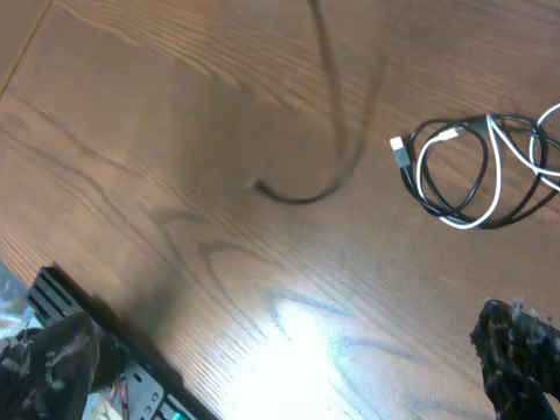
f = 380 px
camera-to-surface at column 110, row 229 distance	57.8 centimeters.
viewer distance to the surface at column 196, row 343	49.0 centimeters.
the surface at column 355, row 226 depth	44.0 centimeters.
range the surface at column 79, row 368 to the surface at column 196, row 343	42.9 centimeters.
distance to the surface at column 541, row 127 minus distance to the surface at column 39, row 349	31.3 centimeters.
